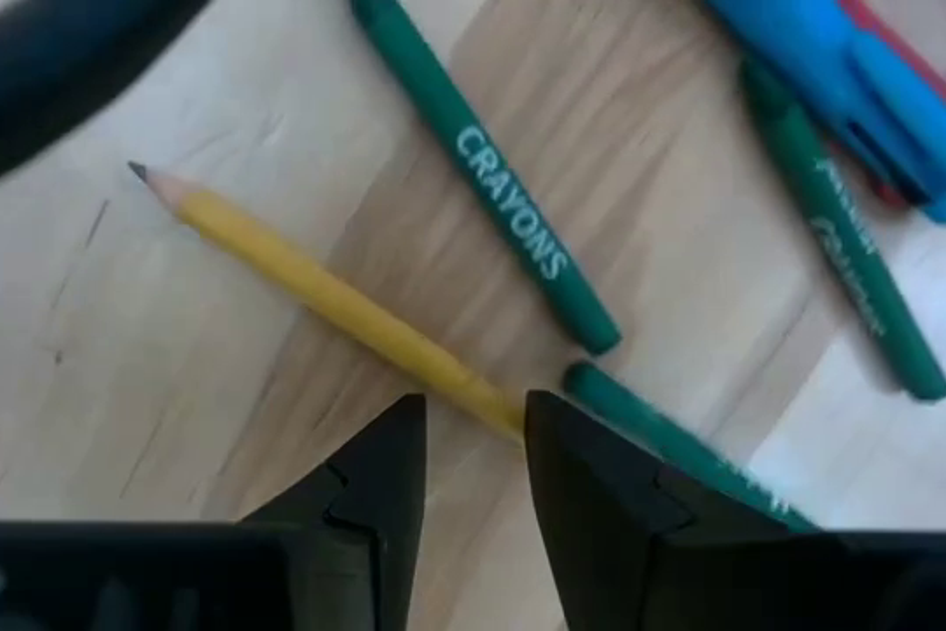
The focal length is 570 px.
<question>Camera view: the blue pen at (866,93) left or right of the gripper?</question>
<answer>right</answer>
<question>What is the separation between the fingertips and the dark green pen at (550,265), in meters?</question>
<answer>0.033 m</answer>
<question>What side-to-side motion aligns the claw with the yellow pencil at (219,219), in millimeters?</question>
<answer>left by 47 mm</answer>
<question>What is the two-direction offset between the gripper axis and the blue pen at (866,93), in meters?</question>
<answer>right by 0.075 m, up by 0.060 m</answer>
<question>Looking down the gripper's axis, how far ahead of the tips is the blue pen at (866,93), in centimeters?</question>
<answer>2.1 cm</answer>
